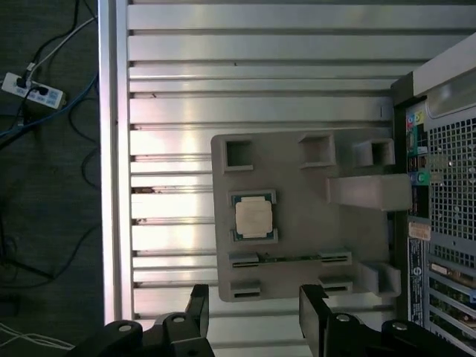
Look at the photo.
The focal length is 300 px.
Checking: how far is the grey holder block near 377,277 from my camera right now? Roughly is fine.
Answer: 13 inches.
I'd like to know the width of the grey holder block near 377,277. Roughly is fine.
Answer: 2 inches.
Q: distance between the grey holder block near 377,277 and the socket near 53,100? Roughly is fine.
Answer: 50 inches.
